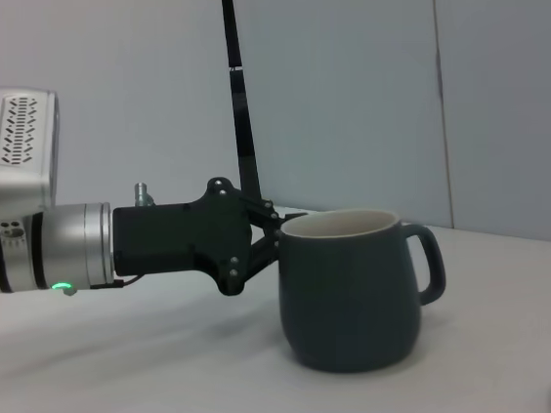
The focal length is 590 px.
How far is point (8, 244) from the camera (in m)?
0.384
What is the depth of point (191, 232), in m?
0.410
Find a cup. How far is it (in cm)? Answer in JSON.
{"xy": [346, 306], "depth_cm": 36.9}
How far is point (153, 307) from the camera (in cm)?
54.9
